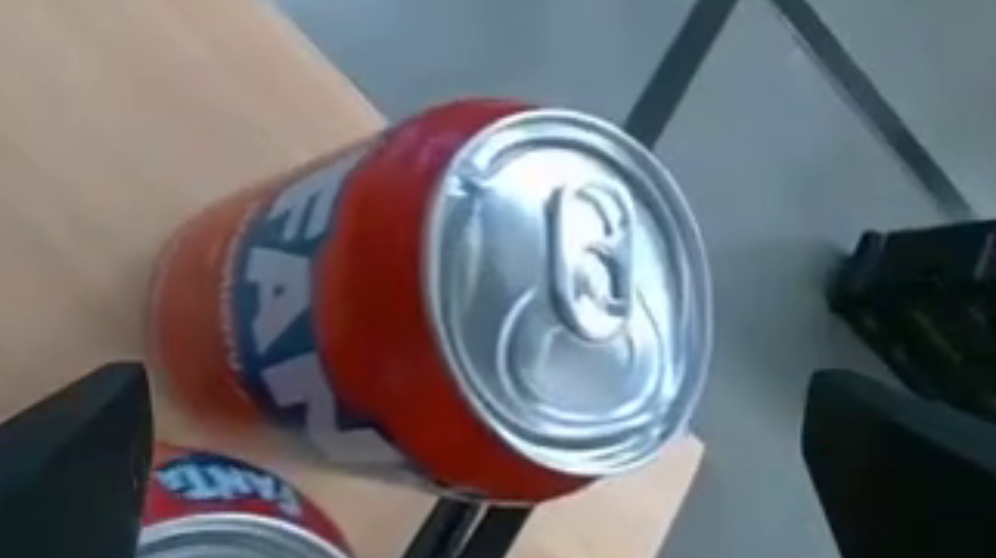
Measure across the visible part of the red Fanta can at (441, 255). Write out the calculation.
Actual size ≈ 5.8 cm
Edge pixels: (402, 480), (469, 101)
Apparent size = √((469 - 402)² + (480 - 101)²) = 385 px
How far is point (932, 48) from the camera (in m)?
2.20
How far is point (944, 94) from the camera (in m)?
2.21
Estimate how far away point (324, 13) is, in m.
1.41
